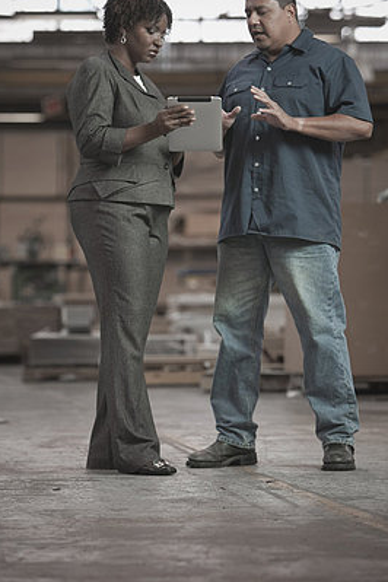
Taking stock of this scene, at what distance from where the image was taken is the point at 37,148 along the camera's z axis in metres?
17.2

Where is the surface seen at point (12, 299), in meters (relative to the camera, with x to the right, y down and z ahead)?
(-2.48, 0.12, 17.98)

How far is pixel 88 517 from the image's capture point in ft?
12.1

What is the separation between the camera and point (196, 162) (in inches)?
661

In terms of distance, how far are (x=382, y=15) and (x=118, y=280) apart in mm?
11089

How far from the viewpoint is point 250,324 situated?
489 centimetres

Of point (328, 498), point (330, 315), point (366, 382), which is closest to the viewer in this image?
point (328, 498)

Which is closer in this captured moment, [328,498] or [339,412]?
[328,498]

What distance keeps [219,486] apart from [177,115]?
4.04ft

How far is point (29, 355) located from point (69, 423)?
3.81m

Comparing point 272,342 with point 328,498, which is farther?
point 272,342

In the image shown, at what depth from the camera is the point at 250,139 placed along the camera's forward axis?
15.8 ft

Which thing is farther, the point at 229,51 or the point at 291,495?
the point at 229,51

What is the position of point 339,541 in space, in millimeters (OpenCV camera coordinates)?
(357, 617, 3241)

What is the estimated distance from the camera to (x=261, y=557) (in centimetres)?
304

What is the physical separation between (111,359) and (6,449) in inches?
47.6

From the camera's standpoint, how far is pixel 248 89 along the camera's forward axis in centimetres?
485

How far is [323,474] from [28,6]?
13577mm

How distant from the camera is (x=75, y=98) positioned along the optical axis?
4.62 metres

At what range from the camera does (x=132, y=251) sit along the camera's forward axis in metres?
4.58

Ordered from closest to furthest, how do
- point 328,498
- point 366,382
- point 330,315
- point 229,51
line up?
point 328,498
point 330,315
point 366,382
point 229,51

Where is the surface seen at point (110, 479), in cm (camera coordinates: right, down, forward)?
(-29, 64, 449)

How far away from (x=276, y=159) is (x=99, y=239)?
715 mm
